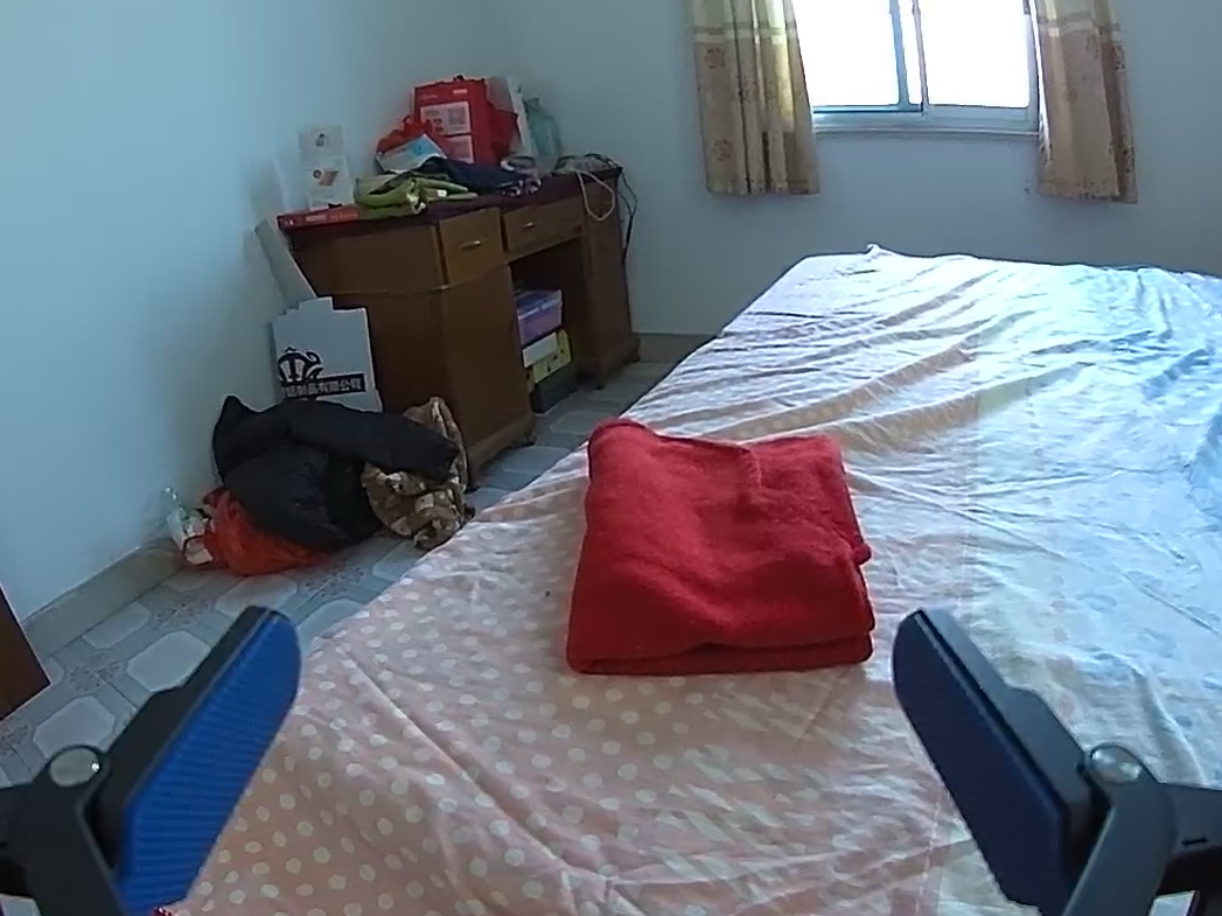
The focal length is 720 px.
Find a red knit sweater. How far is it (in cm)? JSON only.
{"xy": [716, 559], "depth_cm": 45.0}
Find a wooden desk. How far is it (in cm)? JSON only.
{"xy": [460, 302], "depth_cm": 188.4}
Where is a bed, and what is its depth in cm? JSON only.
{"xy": [612, 837], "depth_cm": 30.7}
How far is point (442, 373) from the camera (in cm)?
189.9
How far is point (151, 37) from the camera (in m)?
1.447
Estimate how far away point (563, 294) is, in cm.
248.3
